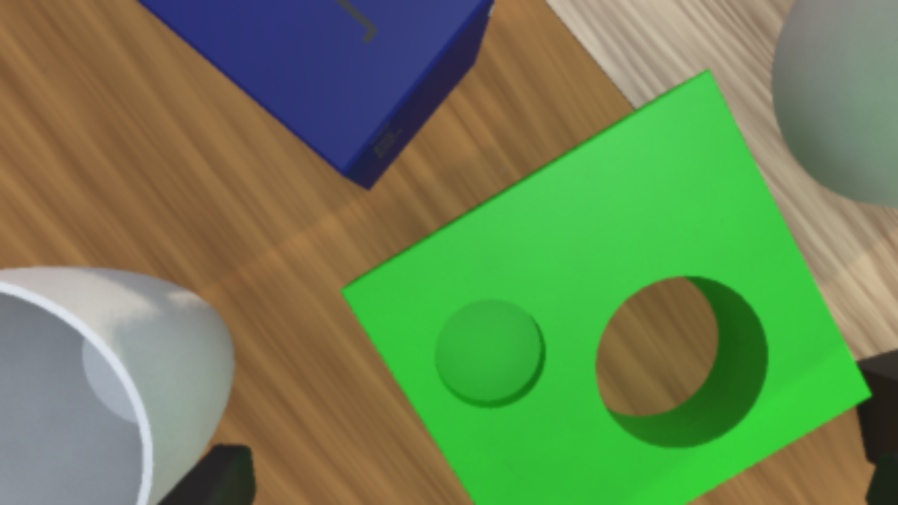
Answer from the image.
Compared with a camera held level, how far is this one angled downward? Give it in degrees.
86
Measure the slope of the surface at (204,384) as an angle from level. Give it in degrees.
86
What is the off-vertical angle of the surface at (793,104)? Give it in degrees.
9
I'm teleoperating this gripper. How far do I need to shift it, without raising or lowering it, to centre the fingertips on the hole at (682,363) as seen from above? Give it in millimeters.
43
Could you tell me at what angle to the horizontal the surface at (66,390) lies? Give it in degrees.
76
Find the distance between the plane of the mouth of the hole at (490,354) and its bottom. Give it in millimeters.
7
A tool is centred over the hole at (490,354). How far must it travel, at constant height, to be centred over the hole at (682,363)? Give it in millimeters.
49
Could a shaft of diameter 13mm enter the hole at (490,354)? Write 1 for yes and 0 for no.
1
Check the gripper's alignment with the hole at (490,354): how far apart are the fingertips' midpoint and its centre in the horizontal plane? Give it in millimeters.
11
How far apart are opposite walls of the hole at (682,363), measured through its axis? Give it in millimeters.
45
